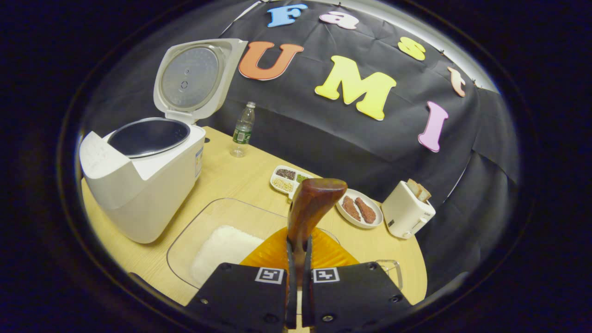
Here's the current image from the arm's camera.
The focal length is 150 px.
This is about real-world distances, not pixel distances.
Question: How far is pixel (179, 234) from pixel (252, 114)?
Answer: 45.2 centimeters.

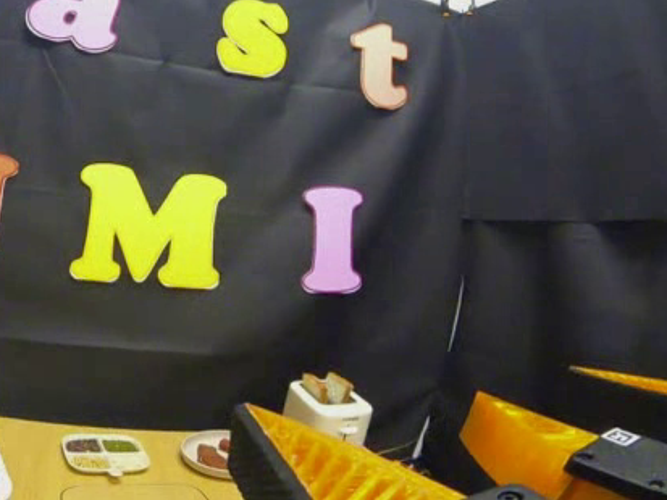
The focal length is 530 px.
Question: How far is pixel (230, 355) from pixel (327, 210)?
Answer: 44.4 centimeters.

